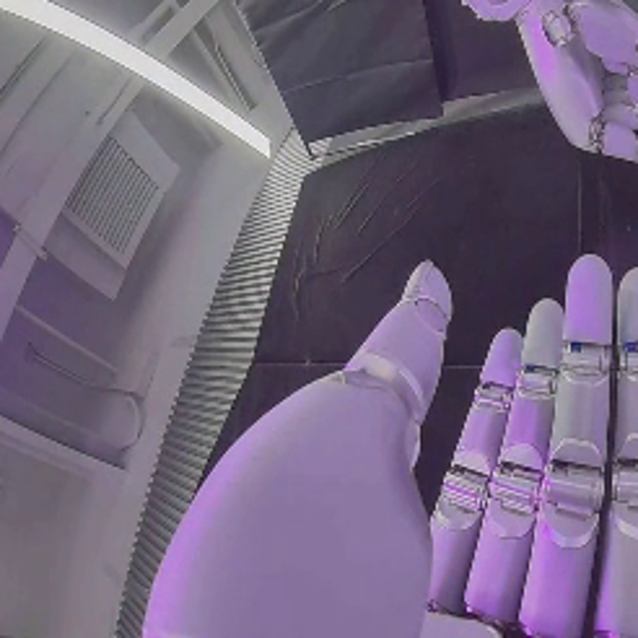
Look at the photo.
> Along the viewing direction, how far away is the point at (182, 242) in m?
Approx. 2.18 metres.
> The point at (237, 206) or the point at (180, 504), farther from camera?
The point at (237, 206).
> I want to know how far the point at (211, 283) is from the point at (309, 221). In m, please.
Approx. 0.64 metres.
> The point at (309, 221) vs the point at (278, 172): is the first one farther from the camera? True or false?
False.
